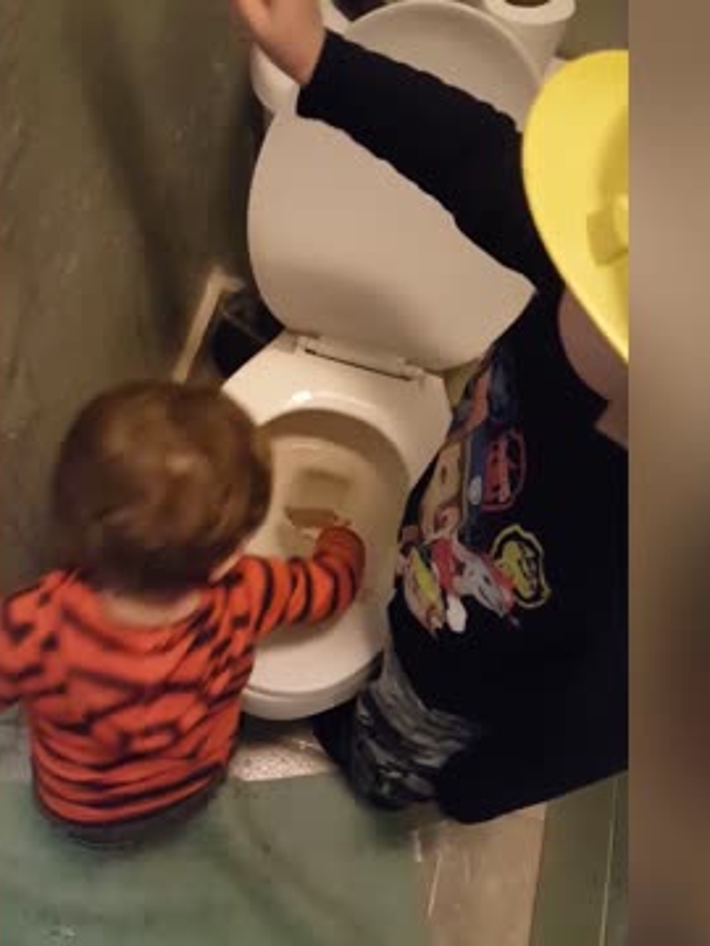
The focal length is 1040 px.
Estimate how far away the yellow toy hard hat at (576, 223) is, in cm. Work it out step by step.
Edge pixels: (619, 48), (616, 356)
Physical size ≈ 16.6 cm
Size in pixels = sqrt((619 - 616)^2 + (356 - 48)^2) = 308 px
Distance = focal length * physical size / size in pixels = 1040 * 16.6 / 308 = 56.1 cm
